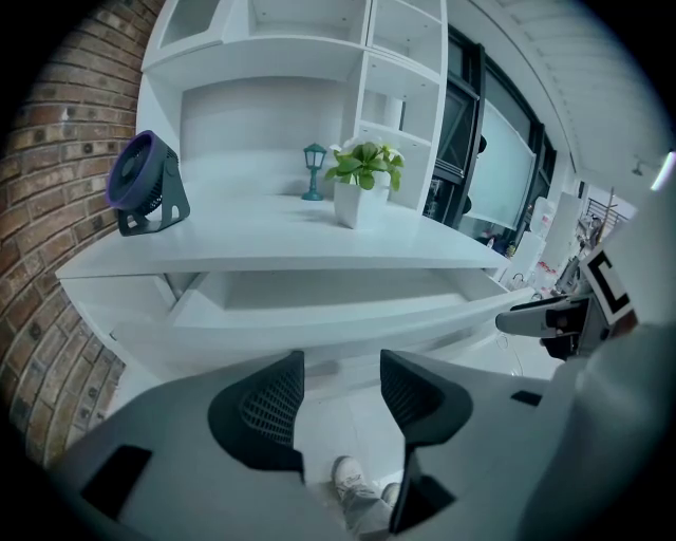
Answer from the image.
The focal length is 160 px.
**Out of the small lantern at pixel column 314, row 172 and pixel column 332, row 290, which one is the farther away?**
small lantern at pixel column 314, row 172

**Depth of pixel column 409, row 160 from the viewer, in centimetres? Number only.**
52.1

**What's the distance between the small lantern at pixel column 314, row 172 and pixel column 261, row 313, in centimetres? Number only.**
46.7

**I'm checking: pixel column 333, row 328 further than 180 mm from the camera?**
no

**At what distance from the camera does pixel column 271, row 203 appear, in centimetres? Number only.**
40.1

